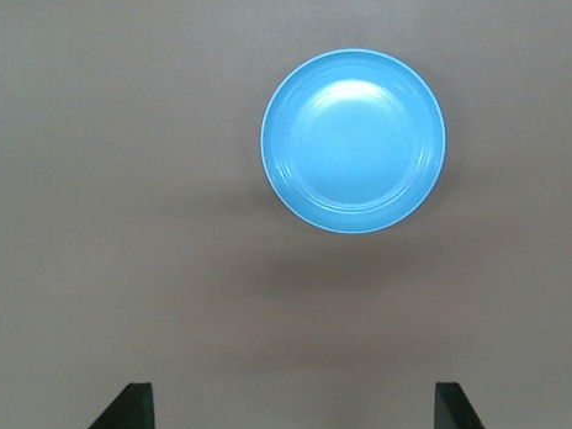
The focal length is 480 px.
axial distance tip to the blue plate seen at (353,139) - 37.3 cm.
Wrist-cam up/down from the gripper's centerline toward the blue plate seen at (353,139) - Up.
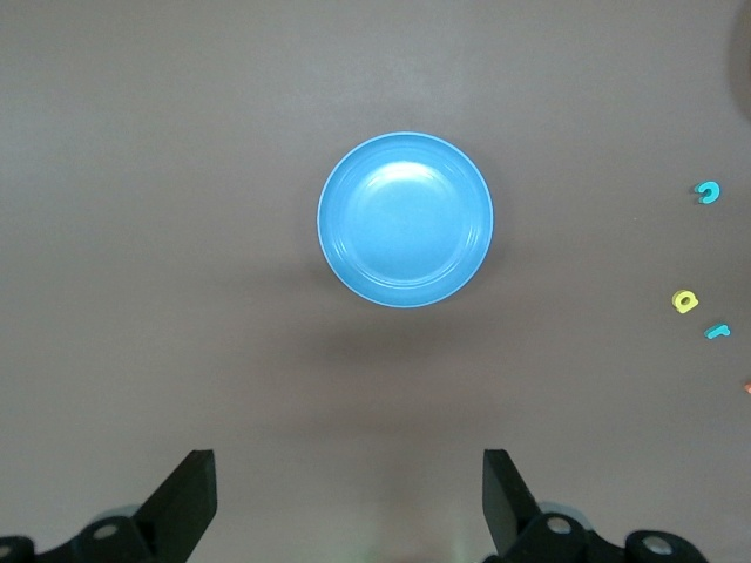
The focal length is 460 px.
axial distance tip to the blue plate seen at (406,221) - 37.4 cm.
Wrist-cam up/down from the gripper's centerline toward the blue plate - Up.
